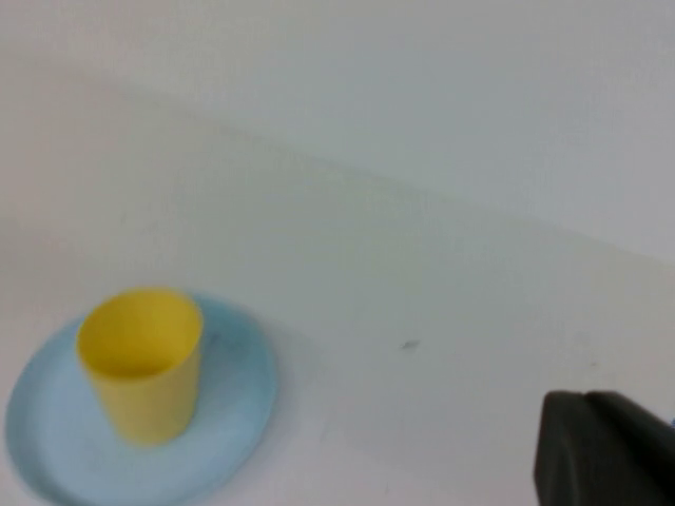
the on-screen vertical direction for getting the plate @ 69,455 to the cup is up
For the plate @ 69,455 to be centred across the width of the image, it must move to the right.
